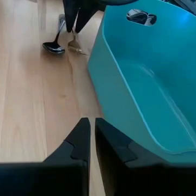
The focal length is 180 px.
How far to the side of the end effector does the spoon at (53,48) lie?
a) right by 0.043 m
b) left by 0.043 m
b
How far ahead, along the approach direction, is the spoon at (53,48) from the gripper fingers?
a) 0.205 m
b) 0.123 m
a
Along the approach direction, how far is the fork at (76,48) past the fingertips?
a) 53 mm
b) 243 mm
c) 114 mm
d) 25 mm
b
